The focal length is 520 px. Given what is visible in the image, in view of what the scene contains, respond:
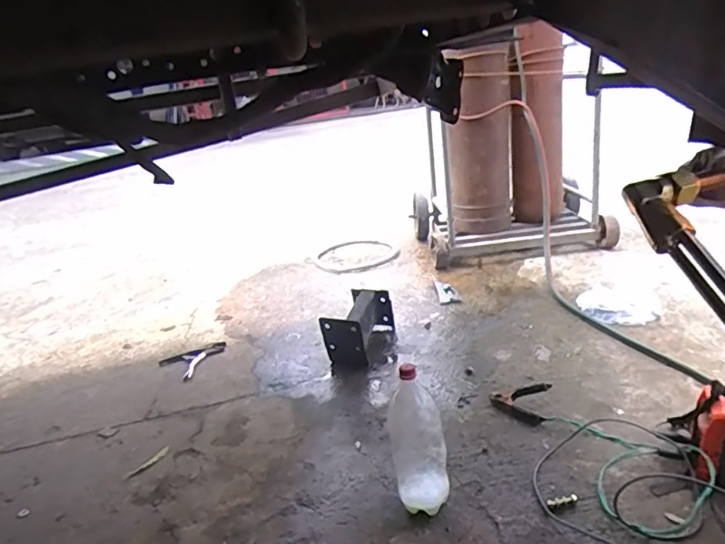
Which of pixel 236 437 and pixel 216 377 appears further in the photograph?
pixel 216 377

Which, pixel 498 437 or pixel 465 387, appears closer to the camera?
pixel 498 437

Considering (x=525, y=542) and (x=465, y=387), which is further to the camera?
(x=465, y=387)

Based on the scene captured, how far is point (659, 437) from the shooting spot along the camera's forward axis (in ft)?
3.455

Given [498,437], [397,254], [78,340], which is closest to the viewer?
[498,437]

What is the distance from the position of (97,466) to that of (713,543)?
1182 millimetres

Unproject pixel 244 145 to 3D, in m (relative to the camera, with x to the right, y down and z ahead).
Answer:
(-0.627, -0.674, 2.777)

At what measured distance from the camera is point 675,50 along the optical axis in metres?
0.348

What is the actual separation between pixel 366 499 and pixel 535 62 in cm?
153.1

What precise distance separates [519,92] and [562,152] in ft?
1.070

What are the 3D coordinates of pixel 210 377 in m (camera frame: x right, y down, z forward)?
(-0.418, 0.290, 1.439)

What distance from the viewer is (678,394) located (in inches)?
46.52

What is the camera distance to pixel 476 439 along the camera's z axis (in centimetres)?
112.4

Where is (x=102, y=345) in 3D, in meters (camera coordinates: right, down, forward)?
(-0.793, 0.225, 1.593)

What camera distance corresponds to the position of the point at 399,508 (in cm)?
97.8

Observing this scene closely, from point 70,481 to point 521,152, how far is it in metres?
1.770

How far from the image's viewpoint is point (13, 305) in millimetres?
1817

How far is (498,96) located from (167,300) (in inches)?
53.61

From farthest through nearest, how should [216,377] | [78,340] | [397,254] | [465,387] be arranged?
[397,254] > [78,340] > [216,377] > [465,387]

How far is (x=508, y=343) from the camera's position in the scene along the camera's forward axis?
144.2 centimetres

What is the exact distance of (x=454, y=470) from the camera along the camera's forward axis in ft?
3.435

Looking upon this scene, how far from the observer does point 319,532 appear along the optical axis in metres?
0.944

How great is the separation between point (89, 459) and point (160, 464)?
0.166m
